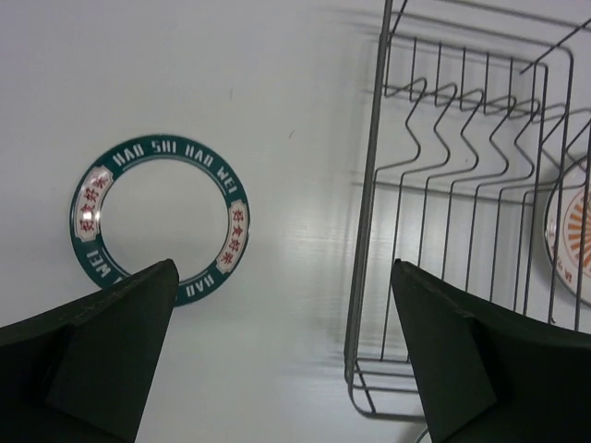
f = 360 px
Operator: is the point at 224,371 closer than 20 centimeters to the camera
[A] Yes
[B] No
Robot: [B] No
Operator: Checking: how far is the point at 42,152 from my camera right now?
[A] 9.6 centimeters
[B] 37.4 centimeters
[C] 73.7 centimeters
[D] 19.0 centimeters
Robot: [B] 37.4 centimeters
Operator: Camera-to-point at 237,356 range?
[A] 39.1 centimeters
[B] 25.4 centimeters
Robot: [A] 39.1 centimeters
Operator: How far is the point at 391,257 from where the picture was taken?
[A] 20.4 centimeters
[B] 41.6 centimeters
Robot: [B] 41.6 centimeters
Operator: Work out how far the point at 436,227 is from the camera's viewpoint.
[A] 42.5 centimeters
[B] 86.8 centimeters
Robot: [A] 42.5 centimeters
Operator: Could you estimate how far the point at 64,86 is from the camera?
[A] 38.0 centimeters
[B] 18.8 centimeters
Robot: [A] 38.0 centimeters
